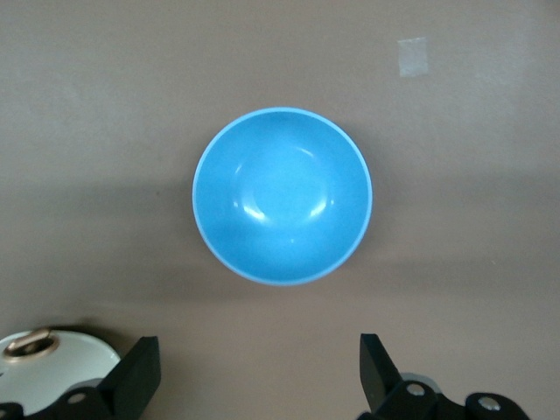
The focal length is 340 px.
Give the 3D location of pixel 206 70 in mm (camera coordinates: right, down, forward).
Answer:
(-66, -123, 289)

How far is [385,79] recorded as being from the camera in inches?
11.31

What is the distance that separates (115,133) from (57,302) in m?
0.180

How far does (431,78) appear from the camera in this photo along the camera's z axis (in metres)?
0.286

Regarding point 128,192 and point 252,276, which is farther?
point 128,192

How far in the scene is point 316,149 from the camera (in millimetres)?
278

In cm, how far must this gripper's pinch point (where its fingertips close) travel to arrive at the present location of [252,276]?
10.5

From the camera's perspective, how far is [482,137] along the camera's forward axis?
0.967 ft

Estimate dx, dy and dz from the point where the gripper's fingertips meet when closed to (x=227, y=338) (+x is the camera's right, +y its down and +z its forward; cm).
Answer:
(-4.5, 6.2, 17.4)

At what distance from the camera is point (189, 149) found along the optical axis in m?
0.303

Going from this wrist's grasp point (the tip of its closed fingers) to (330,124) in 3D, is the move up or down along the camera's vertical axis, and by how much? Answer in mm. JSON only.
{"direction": "up", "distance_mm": 126}

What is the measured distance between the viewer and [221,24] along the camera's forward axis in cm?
28.2

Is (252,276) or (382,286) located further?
(382,286)

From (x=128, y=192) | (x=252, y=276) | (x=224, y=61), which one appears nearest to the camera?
(x=252, y=276)

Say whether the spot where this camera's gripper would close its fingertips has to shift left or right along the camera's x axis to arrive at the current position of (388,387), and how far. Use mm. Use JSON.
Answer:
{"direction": "right", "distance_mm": 46}

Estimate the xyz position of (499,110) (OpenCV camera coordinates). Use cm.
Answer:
(18.7, -8.9, 29.0)

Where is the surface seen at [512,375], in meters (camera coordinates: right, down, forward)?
(0.232, 0.164, 0.339)

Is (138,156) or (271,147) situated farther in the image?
(138,156)

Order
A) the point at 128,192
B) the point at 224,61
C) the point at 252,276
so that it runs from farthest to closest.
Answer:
the point at 128,192 → the point at 224,61 → the point at 252,276

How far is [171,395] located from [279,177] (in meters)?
0.256

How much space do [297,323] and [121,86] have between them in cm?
27.2

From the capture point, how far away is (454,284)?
32.2 cm

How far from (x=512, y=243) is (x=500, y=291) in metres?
0.048

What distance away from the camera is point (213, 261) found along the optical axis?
1.061 ft

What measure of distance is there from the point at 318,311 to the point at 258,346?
7.0cm

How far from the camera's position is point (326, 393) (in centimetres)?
34.8

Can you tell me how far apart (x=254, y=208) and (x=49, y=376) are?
0.216m
